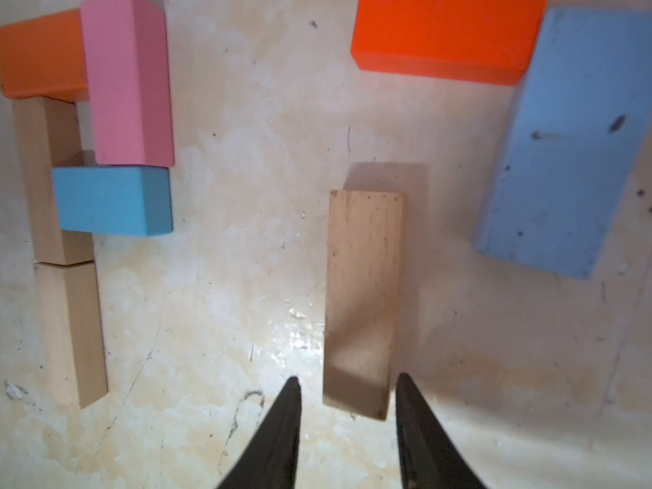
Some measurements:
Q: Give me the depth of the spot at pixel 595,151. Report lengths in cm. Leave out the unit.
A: 6.4
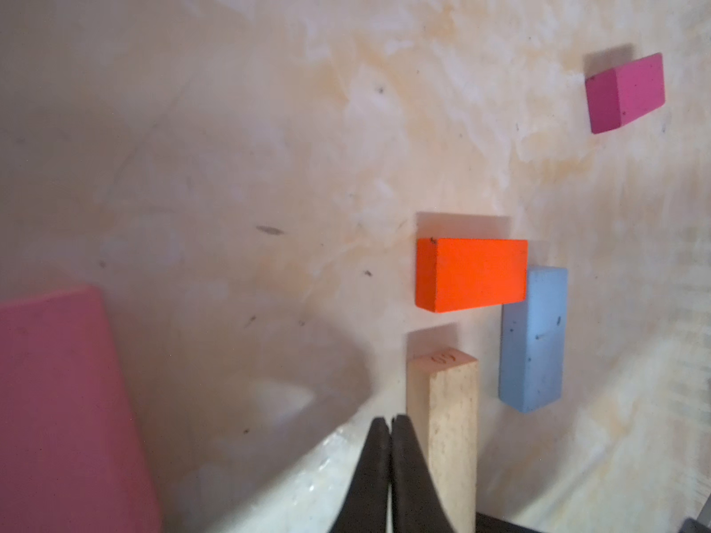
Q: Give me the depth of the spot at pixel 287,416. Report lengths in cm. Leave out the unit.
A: 9.5
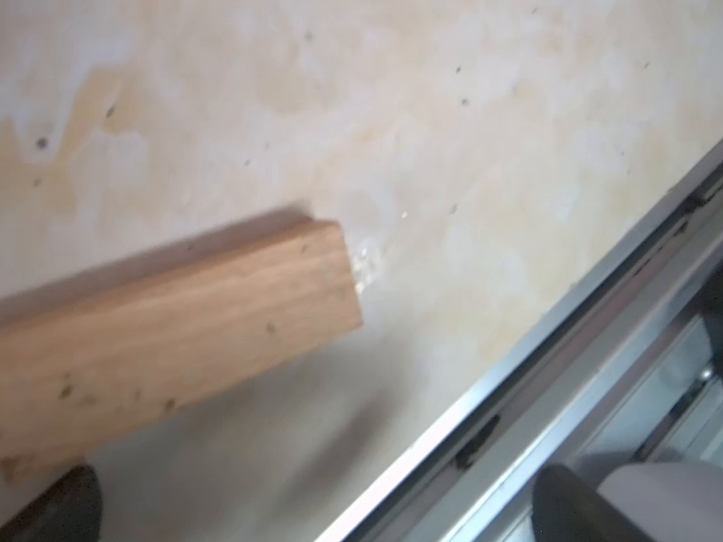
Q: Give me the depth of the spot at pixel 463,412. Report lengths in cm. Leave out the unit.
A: 14.7
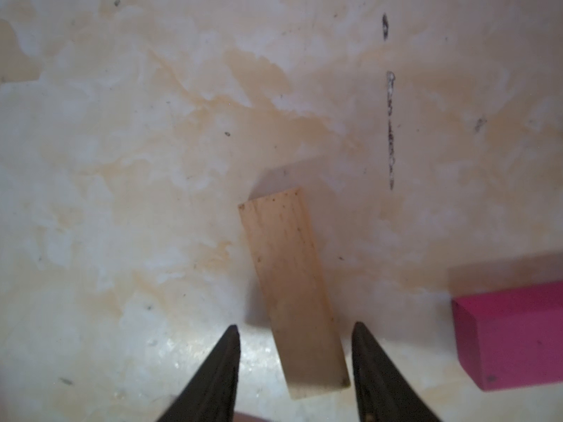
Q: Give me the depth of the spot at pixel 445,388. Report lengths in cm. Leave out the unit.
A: 10.3
